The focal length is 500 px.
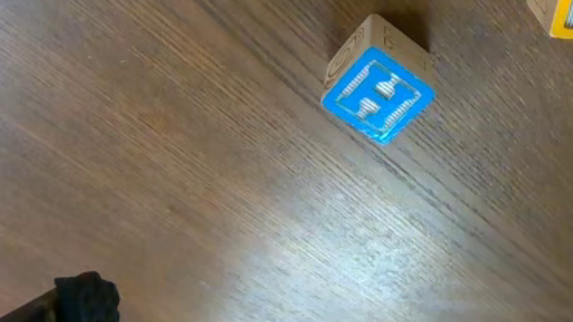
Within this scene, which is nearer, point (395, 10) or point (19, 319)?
point (19, 319)

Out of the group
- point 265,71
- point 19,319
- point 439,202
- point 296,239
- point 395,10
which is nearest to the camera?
point 19,319

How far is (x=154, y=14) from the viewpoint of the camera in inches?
7.92

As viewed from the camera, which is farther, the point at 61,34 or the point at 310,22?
the point at 61,34

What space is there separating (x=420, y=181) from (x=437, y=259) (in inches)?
2.14

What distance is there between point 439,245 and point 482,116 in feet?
0.262

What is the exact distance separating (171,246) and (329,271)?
0.085 meters

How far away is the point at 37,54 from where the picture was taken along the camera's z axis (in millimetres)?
222

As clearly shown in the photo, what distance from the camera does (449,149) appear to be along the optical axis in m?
0.216

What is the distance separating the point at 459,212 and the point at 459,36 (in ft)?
0.306

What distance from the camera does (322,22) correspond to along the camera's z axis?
0.190m

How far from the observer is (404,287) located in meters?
0.278

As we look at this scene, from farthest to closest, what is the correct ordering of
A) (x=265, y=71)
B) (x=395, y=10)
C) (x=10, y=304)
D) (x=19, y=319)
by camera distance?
(x=10, y=304) → (x=265, y=71) → (x=395, y=10) → (x=19, y=319)

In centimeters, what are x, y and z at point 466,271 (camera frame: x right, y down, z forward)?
(9.7, 6.0, 26.3)

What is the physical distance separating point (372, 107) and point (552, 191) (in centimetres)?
11.0

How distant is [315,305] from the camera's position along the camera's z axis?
0.980 ft

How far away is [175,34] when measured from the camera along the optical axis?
20.5 centimetres

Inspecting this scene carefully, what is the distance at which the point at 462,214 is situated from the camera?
23.9cm

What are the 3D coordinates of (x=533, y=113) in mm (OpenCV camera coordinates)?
(104, -19, 198)

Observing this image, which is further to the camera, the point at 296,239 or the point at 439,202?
the point at 296,239

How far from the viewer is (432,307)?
285 millimetres

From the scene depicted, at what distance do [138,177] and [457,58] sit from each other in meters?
0.160

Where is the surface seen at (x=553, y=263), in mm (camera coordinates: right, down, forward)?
(140, 55, 250)
